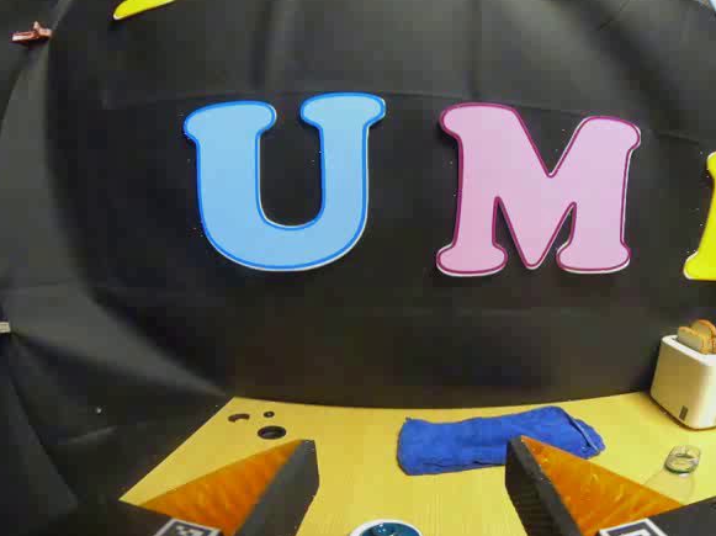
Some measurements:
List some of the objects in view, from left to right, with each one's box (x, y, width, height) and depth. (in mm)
1. blue letter U: [184, 92, 200, 179], 568 mm
2. blue towel: [398, 407, 206, 67], 592 mm
3. pink letter M: [436, 104, 205, 172], 586 mm

